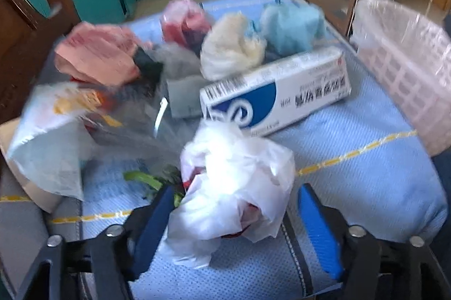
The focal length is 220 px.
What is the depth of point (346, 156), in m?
0.173
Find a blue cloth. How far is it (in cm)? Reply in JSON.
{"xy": [389, 189], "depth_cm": 15.0}
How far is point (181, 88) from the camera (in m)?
0.180
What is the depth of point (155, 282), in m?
0.125
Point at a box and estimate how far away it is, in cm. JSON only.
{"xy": [272, 97], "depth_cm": 17.7}
